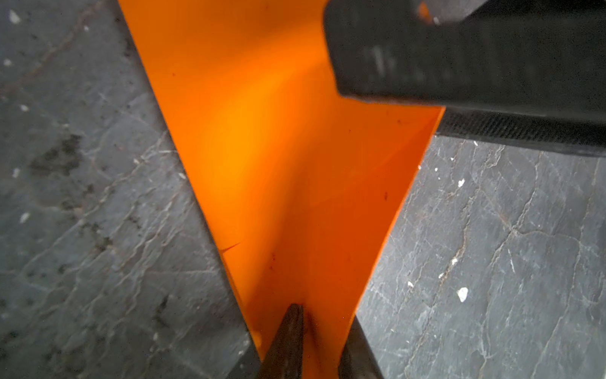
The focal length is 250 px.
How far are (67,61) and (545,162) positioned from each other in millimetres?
261

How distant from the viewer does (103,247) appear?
8.2 centimetres

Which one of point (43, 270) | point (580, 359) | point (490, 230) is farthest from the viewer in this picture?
point (580, 359)

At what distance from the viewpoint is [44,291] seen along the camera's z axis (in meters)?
0.077

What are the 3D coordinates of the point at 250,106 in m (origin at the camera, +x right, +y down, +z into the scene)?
(-0.019, -0.028, 0.092)

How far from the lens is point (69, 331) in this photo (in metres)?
0.078

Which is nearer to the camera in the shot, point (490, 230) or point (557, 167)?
point (490, 230)

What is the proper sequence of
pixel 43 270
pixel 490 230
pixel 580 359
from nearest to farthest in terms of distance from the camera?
pixel 43 270 → pixel 490 230 → pixel 580 359

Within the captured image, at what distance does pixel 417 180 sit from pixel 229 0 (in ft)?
0.361

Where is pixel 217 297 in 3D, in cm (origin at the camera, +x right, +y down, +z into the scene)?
(-2.9, 3.4, 9.2)

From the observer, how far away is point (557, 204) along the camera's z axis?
0.559 ft

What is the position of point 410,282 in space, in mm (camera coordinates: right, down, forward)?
(52, 41, 121)

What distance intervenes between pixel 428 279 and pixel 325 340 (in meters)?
0.069

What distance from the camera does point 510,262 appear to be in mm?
148

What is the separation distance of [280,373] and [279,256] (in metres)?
0.034

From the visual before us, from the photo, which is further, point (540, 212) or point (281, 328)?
point (540, 212)

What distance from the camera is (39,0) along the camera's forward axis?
0.257 feet

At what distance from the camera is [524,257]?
0.504ft

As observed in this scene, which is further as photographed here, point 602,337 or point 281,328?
point 602,337

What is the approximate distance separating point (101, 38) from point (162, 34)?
18 mm

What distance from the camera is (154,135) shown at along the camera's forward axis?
87 millimetres

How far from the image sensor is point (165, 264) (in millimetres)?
87

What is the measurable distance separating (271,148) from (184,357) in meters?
0.071
